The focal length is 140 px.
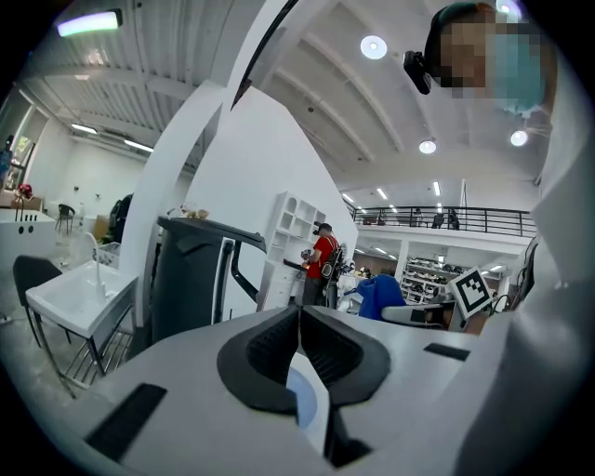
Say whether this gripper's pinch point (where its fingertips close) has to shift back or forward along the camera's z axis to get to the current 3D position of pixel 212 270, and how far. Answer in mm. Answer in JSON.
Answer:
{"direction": "forward", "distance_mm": 578}

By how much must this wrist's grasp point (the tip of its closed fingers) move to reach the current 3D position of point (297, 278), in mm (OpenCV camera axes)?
(-10, 550, 1901)

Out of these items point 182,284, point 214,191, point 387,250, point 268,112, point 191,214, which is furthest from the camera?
point 387,250

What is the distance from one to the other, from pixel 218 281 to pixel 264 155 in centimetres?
213.8

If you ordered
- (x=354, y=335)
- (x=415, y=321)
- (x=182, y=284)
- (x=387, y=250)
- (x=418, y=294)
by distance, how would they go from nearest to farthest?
1. (x=354, y=335)
2. (x=415, y=321)
3. (x=182, y=284)
4. (x=418, y=294)
5. (x=387, y=250)

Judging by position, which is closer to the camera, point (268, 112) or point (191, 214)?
point (191, 214)

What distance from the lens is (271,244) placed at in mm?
2119

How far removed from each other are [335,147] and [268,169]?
185.61 inches

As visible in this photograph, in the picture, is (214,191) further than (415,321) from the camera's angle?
Yes

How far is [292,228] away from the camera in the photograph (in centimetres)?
229.0

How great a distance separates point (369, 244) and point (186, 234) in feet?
21.902

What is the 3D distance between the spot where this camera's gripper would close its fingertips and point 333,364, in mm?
52

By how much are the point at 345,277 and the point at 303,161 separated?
8.544ft

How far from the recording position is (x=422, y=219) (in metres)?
4.079

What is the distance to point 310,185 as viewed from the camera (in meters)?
2.680

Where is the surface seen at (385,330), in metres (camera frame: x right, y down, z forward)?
(0.048, 0.051, 0.062)

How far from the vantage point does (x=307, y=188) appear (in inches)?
104.14

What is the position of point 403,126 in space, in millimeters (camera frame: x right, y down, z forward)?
(3692, -3899, 3481)

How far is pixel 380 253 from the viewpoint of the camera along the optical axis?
6.529m

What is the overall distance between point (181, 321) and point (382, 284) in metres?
0.952

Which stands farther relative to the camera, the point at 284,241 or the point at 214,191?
the point at 284,241

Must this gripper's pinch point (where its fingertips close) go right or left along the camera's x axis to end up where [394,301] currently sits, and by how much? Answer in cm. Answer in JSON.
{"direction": "right", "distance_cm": 16.3}

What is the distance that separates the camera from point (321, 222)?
2726mm

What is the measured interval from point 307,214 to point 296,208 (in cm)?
37.5

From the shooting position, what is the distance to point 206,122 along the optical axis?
1.034 meters

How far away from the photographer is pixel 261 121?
2013 millimetres

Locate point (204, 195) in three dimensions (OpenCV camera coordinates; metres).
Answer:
(-1.305, -0.581, 1.700)
